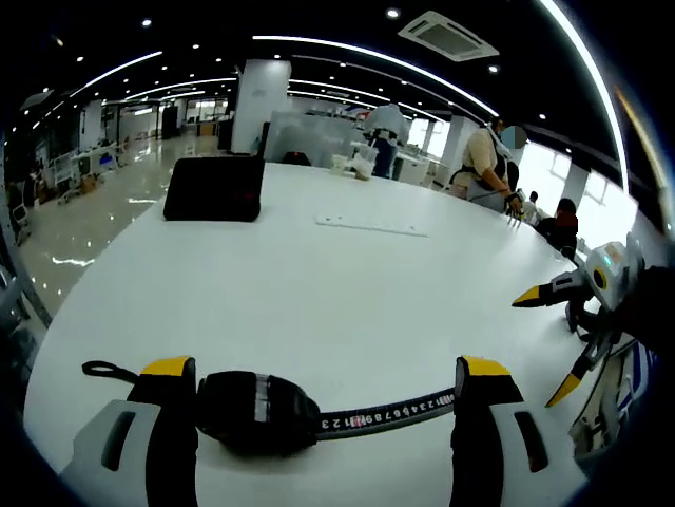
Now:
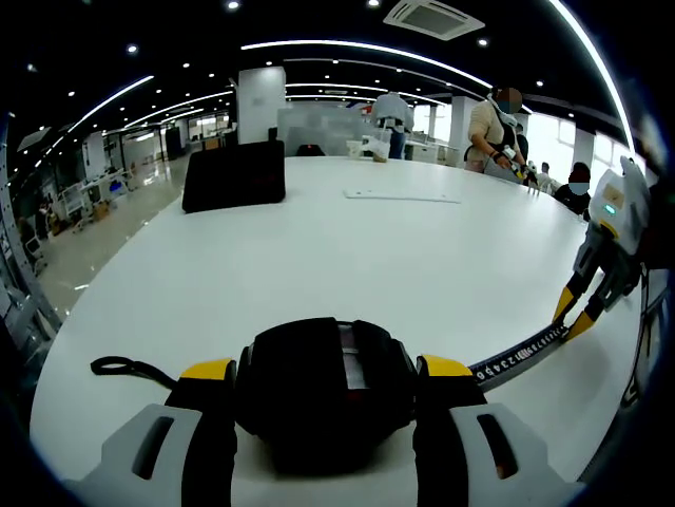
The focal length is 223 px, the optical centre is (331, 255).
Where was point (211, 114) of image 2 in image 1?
[211, 98]
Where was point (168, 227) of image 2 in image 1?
[148, 233]
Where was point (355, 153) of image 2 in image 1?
[339, 168]
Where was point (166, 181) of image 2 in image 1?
[156, 161]
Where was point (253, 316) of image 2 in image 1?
[214, 339]
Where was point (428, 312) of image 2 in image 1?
[361, 354]
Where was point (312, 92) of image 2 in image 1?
[314, 91]
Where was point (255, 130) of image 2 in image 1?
[251, 122]
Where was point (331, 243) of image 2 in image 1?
[290, 275]
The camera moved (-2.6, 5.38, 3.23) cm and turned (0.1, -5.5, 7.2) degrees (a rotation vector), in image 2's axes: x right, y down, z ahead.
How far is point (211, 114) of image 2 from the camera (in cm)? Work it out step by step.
Match in image 1: (211, 98)
Lens distortion: too large to triangulate
Depth by eye ≈ 456.4 cm
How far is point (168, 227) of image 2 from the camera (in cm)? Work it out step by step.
Match in image 1: (148, 233)
Lens distortion: too large to triangulate
Depth by eye ≈ 35.5 cm
